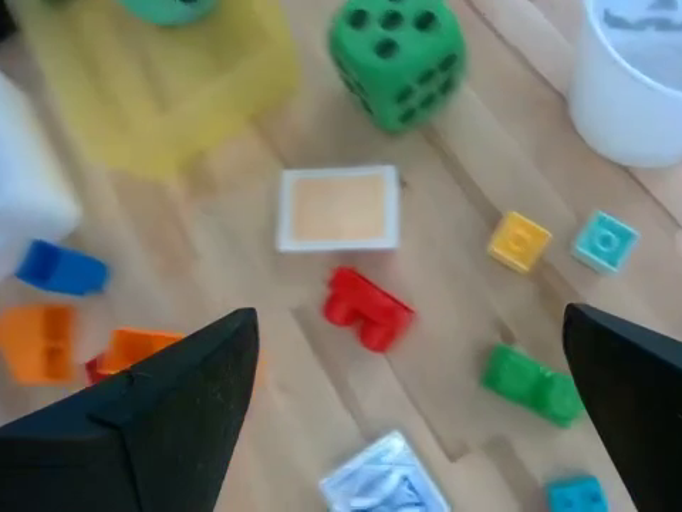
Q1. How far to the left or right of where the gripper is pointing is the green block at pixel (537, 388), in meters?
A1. Close to 0.09 meters right.

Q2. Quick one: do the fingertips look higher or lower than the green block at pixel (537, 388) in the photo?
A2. The fingertips are higher in the photo.

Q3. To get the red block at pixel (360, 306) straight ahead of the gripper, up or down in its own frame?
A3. In the gripper's frame, the vertical direction toward the red block at pixel (360, 306) is down.

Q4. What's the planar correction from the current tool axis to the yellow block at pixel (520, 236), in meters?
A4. The gripper should go 0.09 meters right and 0.05 meters down.

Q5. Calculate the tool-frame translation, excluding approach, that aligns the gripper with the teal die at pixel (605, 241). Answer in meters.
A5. The sideways and vertical offset from the gripper's axis to the teal die at pixel (605, 241) is 0.15 meters right and 0.05 meters down.

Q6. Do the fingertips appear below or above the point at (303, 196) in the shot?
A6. The fingertips appear below the point at (303, 196) in the shot.

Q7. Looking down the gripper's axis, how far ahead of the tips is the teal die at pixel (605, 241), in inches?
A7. Approx. 8 inches.

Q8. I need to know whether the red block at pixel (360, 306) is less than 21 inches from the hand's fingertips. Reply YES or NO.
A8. YES

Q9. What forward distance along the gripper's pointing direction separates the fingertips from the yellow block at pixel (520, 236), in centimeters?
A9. About 22 centimeters along the axis.

